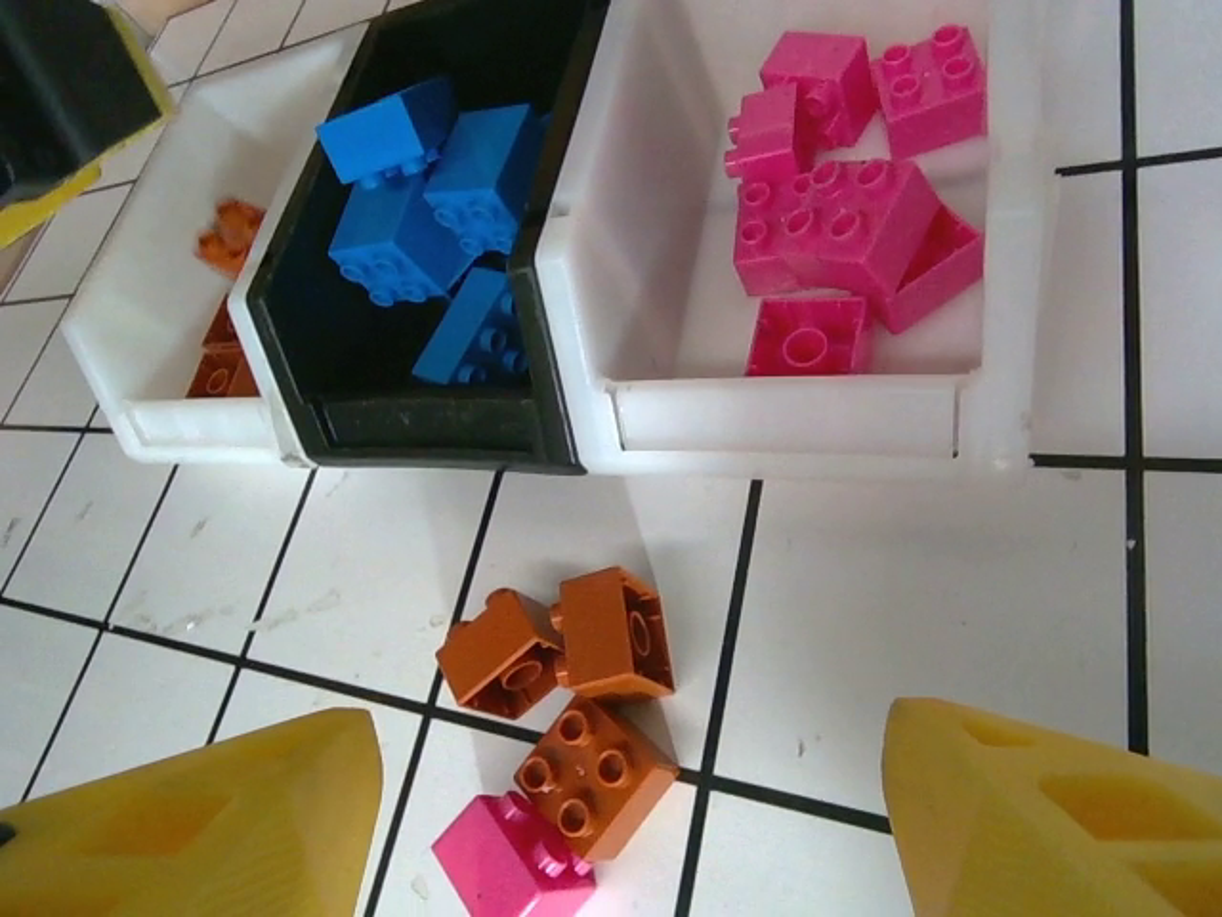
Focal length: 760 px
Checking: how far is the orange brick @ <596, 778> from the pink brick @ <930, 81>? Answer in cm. Just about 24.0 cm.
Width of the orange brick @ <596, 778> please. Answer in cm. About 3.5 cm across.
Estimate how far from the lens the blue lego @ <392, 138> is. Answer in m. 0.245 m from the camera.
